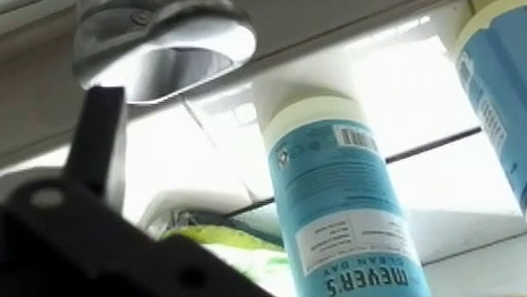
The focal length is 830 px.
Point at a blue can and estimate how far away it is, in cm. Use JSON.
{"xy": [340, 213], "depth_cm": 39.3}
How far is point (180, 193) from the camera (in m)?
0.50
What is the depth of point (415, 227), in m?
0.55
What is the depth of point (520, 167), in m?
0.36
